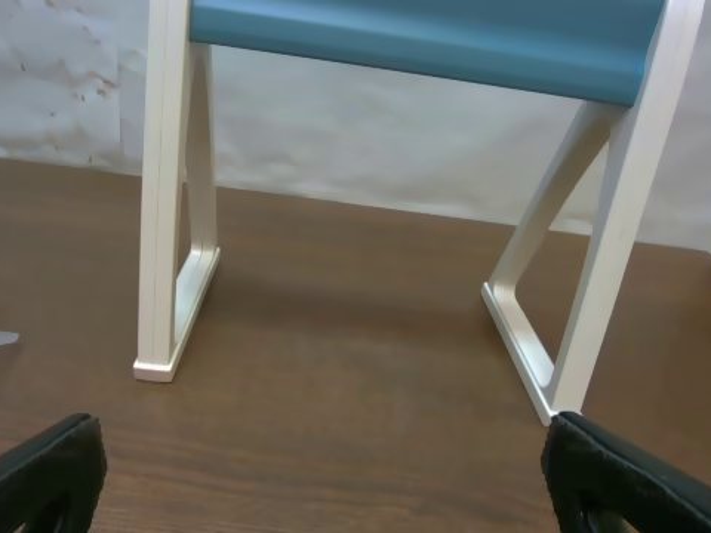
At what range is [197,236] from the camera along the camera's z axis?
1.390 ft

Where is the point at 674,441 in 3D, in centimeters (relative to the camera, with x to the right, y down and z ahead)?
(22.3, 12.3, 35.2)

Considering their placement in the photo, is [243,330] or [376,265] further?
[376,265]

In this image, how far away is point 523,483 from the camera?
11.75 inches

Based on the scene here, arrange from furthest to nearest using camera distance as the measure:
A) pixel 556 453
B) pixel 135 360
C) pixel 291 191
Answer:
pixel 291 191 > pixel 135 360 > pixel 556 453

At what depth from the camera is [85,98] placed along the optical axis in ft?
1.79

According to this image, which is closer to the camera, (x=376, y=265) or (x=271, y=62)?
(x=376, y=265)

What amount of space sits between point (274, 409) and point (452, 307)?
0.682 ft

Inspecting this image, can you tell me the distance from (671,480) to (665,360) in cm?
43.3

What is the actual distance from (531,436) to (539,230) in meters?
0.17

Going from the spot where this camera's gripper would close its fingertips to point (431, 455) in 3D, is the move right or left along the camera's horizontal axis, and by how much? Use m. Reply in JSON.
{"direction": "right", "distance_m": 0.053}

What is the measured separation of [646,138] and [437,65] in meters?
0.13

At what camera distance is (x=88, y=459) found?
87mm

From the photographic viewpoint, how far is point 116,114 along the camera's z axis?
1.822 ft

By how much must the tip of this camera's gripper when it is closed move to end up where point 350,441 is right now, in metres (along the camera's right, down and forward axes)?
(0.003, 0.074, 0.205)

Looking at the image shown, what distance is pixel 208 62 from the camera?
0.31 metres

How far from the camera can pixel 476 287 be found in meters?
0.49

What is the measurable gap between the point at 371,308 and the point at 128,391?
20.9 centimetres

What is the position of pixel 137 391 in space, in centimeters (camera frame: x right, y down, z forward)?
(-14.2, 8.1, 30.4)

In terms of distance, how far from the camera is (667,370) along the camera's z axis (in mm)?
425

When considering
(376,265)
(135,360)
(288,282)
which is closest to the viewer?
(135,360)

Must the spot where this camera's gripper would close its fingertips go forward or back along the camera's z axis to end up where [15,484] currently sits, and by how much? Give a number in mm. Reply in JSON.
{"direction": "back", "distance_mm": 30}

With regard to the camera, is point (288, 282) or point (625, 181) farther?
point (288, 282)

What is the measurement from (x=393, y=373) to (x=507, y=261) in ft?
0.51

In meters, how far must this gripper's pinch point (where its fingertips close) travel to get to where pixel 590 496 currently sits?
0.05

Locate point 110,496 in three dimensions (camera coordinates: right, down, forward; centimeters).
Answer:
(-12.8, 12.0, 24.3)

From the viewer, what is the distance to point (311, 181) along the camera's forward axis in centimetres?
61.0
